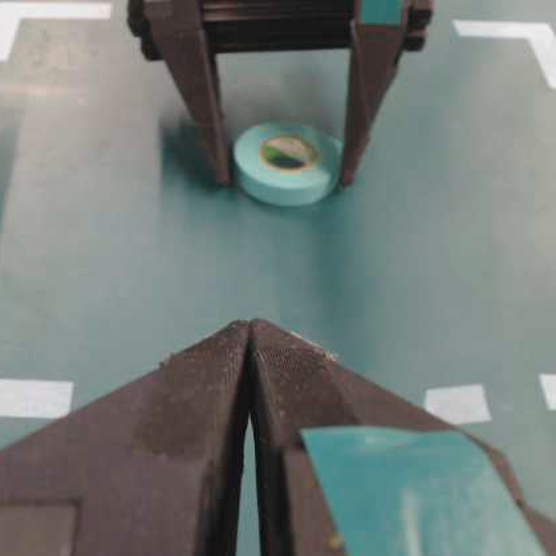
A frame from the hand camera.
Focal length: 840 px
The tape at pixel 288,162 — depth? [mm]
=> About 421 mm
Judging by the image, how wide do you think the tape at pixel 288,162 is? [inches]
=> About 2.0 in
